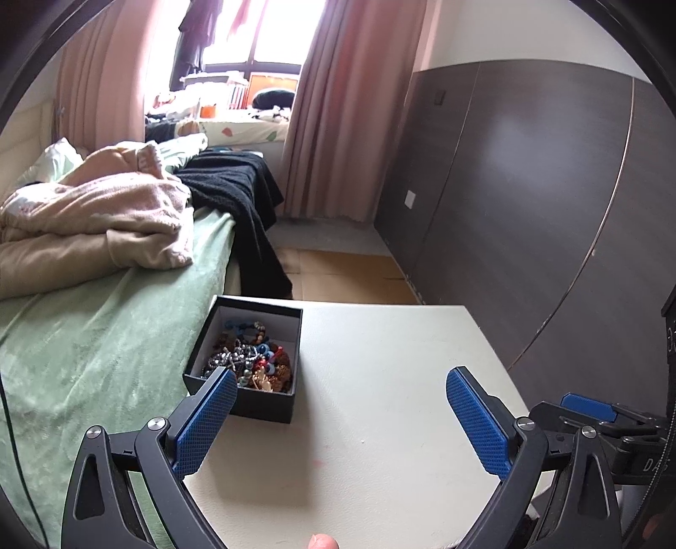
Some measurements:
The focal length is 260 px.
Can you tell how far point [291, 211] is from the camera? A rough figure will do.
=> In camera coordinates, point [291, 211] has a depth of 62 inches.
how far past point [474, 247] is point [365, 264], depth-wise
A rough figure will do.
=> The distance from the camera to point [365, 264] exceeds that to point [474, 247] by 21 inches.
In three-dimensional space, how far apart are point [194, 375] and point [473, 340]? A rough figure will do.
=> The distance of point [194, 375] from point [473, 340] is about 16 inches.
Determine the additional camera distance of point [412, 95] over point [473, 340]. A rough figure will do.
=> Compared with point [473, 340], point [412, 95] is farther from the lens by 32 inches.
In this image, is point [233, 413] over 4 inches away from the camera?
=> Yes.
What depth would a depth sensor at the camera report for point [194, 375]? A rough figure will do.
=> The scene depth at point [194, 375] is 8 inches.
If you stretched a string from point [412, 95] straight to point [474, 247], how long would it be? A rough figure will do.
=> Measured in 3D, the distance from point [412, 95] to point [474, 247] is 43 inches.
